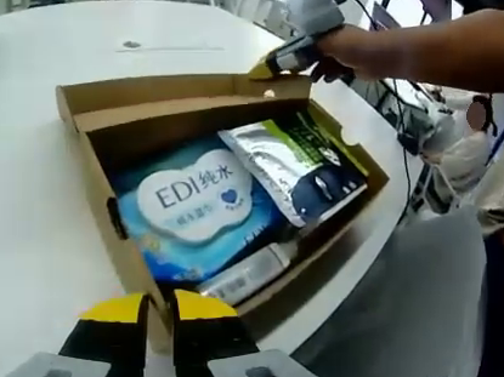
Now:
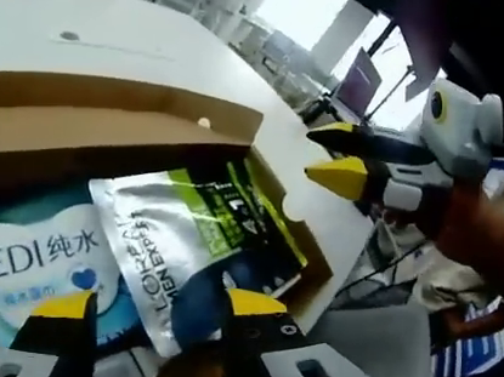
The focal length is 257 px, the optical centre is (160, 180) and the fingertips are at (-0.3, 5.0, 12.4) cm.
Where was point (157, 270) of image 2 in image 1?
[277, 178]
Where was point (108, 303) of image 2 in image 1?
[248, 210]
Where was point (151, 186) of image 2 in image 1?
[255, 131]
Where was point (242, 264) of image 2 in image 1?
[326, 172]
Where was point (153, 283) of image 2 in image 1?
[277, 186]
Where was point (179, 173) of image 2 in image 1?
[268, 122]
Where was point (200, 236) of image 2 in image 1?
[295, 157]
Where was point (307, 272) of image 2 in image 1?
[371, 179]
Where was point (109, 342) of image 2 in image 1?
[248, 244]
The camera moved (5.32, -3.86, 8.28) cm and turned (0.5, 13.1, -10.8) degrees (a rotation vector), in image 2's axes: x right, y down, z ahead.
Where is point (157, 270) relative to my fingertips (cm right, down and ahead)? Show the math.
Match in image 1: (277, 178)
Lens distortion: small
With the camera's turn undone = (277, 178) rotated by (-0.5, -13.1, 10.8) degrees = (210, 195)
Parallax in y = 195 - 270 = -75 px
Pixels from centre = 195 - 180 = 15 px
Depth = (focal length * move down - pixels from centre * move ahead) / parallax = (257 * (-3.86) - 15 * 8.28) / (-75) = (-992.02 - 124.2) / (-75) = -1116.22 / (-75) = 14.9 cm
Right of the camera ≈ -0.1 cm
Down from the camera ≈ 5.5 cm
From the fingertips = (right, down, depth) - fingertips = (-0.1, 5.5, 14.9) - (-0.3, 5.0, 12.4) = (0.2, 0.5, 2.5) cm
If I closed now, would that point be between the fingertips? no
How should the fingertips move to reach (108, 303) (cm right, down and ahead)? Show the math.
Match in image 1: (248, 210)
Lens distortion: too large to triangulate
Depth ≈ 14.7 cm
Right of the camera ≈ -3.3 cm
Down from the camera ≈ 7.9 cm
From the fingertips = (right, down, depth) - fingertips = (-3.3, 7.9, 14.7) - (-0.3, 5.0, 12.4) = (-3.0, 2.9, 2.3) cm
If I closed now, would that point be between the fingertips? no
